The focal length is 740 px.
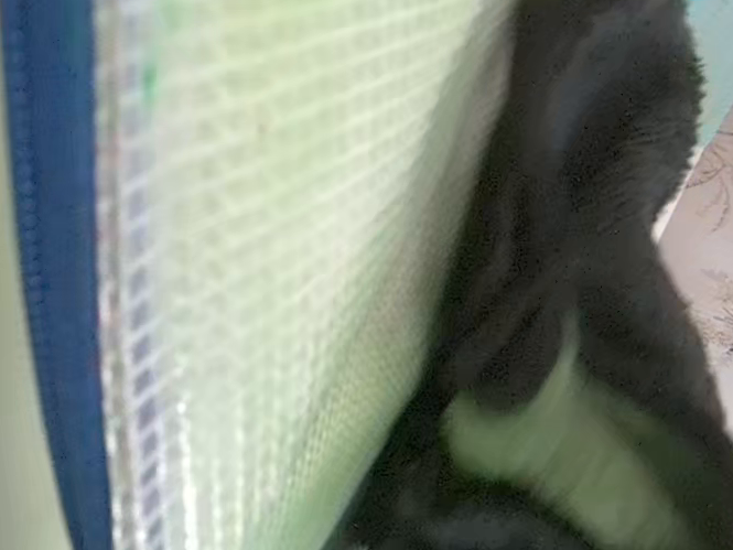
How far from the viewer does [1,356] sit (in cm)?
6.9

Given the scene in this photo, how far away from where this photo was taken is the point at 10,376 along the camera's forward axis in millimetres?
71

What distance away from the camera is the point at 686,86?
180mm

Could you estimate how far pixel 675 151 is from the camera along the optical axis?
0.184m

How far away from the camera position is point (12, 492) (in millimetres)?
79

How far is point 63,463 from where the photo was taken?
7.1 centimetres

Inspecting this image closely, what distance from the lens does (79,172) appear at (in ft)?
0.186
